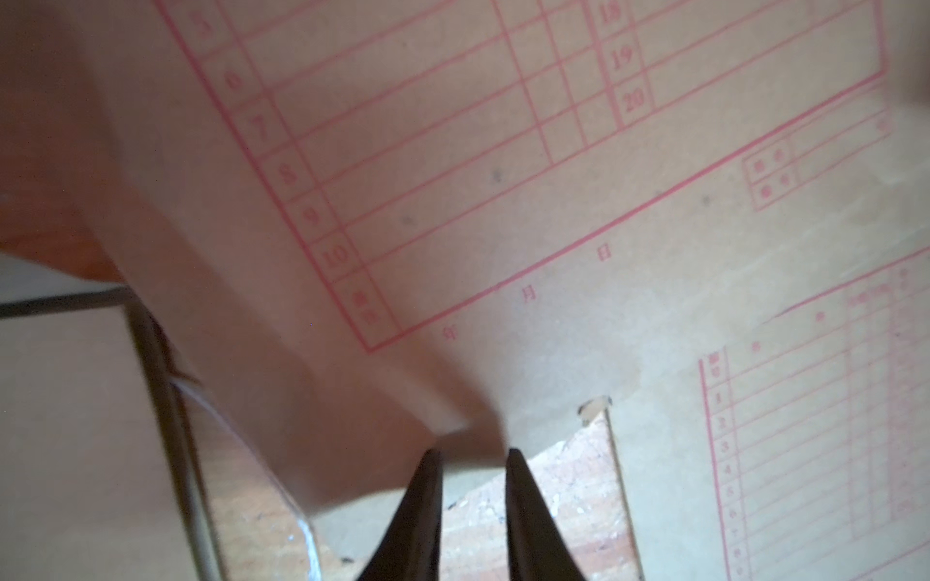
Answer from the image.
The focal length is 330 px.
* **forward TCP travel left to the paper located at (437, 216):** 2 cm
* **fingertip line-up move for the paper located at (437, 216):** left: 1 cm; up: 6 cm
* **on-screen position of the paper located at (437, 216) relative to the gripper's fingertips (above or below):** above
